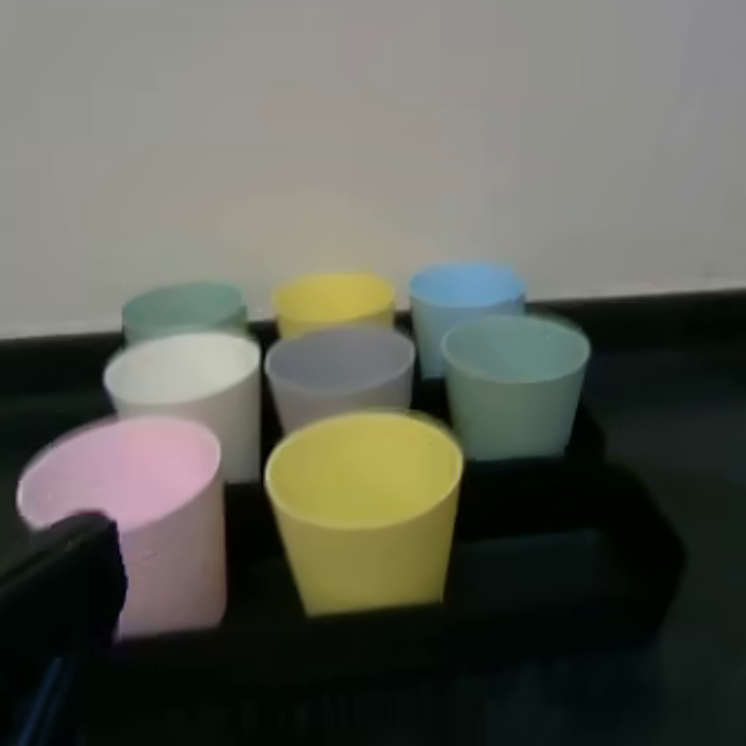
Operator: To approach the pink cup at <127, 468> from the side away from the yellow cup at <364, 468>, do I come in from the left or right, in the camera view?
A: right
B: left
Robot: B
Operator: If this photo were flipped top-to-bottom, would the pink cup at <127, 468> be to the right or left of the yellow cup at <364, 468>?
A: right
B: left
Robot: B
